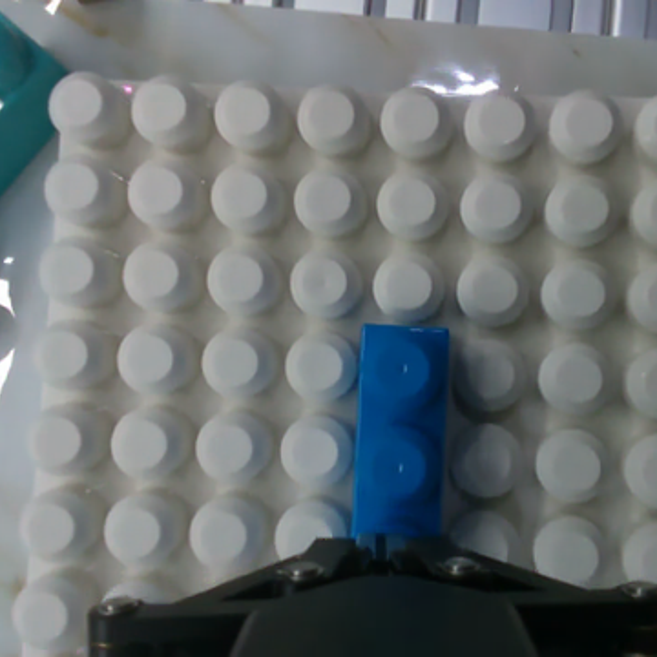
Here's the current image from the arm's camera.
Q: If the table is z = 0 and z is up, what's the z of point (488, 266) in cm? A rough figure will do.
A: ~4 cm
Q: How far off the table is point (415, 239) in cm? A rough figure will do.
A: ~4 cm
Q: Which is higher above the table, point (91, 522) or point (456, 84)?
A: Point (91, 522)
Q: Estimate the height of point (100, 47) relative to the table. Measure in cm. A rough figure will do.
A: ~0 cm
